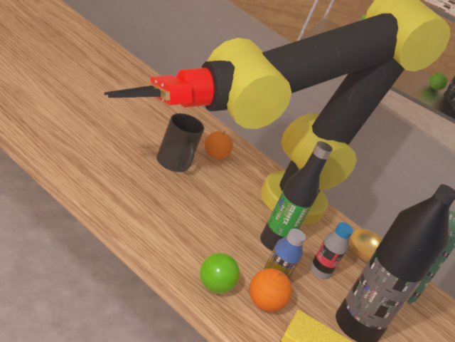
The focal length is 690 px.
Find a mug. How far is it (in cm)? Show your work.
Pixel: (180, 142)
Edges: (170, 169), (190, 115)
Span in the image = √((190 − 170)² + (169 − 115)²) = 58 px
Physical span ≈ 11.7 cm
Depth = focal length × physical span ÷ span in the image = 690 × 11.7 ÷ 58 = 139.2 cm
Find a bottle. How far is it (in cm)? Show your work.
Pixel: (287, 253)
Edges: (278, 269), (299, 230)
Span in the image = √((299 − 278)² + (269 − 230)²) = 44 px
Physical span ≈ 7.8 cm
Depth = focal length × physical span ÷ span in the image = 690 × 7.8 ÷ 44 = 122.3 cm
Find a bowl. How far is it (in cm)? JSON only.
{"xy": [364, 243], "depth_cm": 142.1}
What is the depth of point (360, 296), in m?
1.156
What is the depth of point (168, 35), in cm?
203.8
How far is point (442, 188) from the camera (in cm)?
105.7
